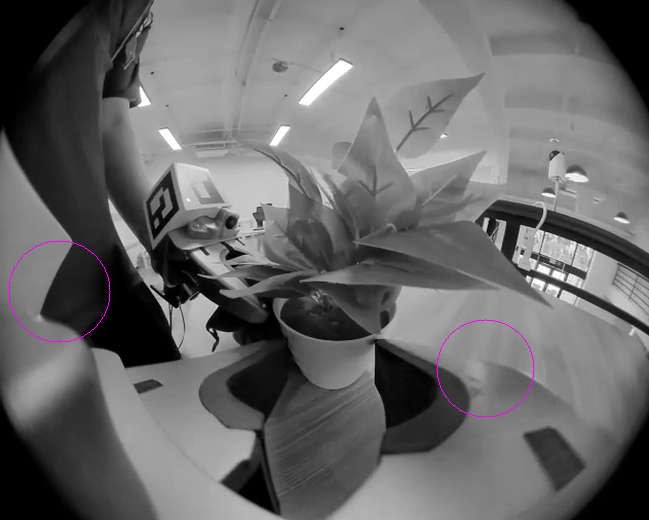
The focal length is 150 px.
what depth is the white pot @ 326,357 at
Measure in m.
0.11 m.
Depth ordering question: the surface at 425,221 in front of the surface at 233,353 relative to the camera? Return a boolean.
False
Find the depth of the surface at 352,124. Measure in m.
3.68 m.
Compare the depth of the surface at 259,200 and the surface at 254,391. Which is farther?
The surface at 259,200.
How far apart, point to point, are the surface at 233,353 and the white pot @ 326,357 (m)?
0.07 m.
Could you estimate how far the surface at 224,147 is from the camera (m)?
3.37 m.
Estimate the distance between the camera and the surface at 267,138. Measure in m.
3.74 m.
